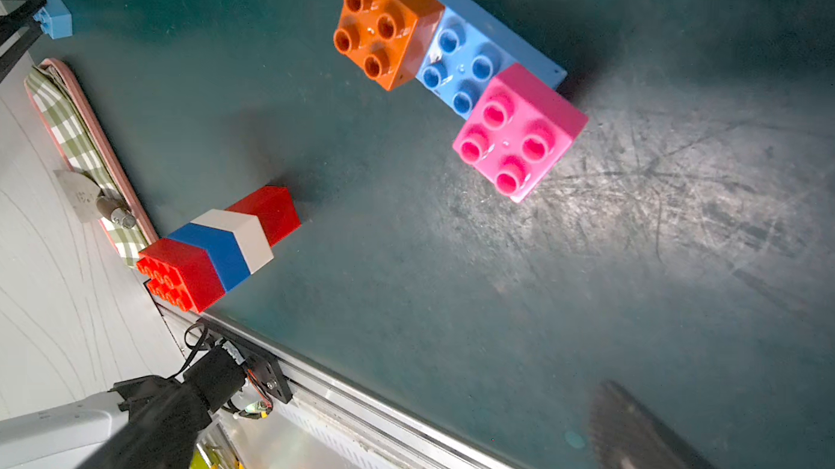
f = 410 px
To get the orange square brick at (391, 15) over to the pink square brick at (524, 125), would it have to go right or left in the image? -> right
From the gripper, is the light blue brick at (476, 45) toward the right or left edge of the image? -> right
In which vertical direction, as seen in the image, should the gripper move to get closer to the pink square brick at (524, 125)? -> up
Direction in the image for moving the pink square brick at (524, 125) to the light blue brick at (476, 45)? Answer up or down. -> up
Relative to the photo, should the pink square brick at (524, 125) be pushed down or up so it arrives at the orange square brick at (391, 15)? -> up
